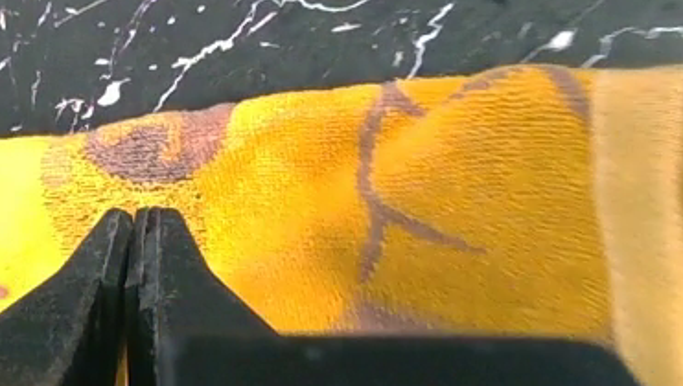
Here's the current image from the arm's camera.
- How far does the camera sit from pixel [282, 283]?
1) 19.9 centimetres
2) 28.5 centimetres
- 1
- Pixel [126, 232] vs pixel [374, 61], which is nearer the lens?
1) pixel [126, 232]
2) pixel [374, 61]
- 1
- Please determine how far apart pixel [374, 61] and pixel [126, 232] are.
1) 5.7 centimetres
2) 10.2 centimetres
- 2
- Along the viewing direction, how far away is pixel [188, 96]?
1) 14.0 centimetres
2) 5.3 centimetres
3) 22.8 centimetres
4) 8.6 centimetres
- 3
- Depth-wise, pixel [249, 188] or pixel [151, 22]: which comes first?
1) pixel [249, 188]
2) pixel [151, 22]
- 1
